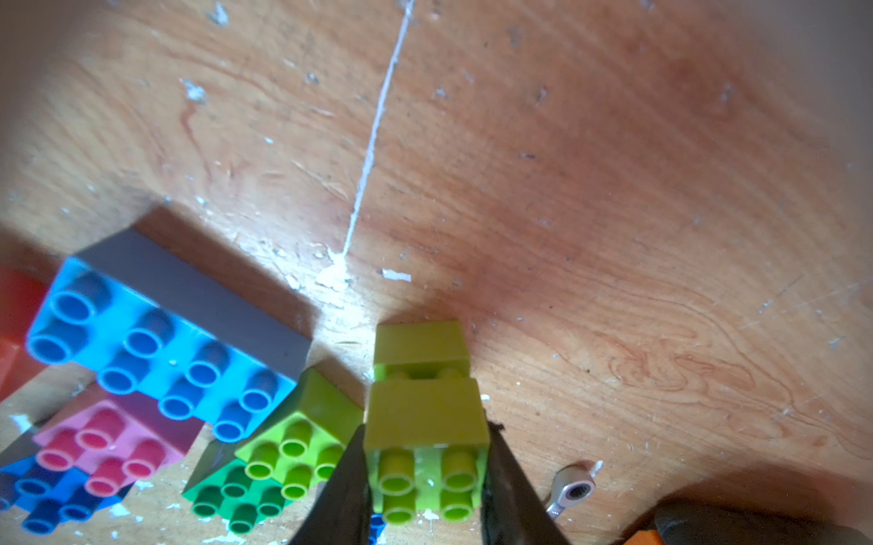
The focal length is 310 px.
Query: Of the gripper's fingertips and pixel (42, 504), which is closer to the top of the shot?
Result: The gripper's fingertips are closer to the top edge than pixel (42, 504).
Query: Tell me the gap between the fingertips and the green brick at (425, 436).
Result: About 1.8 centimetres straight-line.
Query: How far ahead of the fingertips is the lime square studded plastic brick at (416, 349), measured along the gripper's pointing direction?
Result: The lime square studded plastic brick at (416, 349): 1.9 centimetres.
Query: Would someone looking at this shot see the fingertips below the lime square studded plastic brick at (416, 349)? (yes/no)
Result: Yes.
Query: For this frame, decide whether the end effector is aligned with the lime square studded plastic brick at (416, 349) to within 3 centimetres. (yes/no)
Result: yes
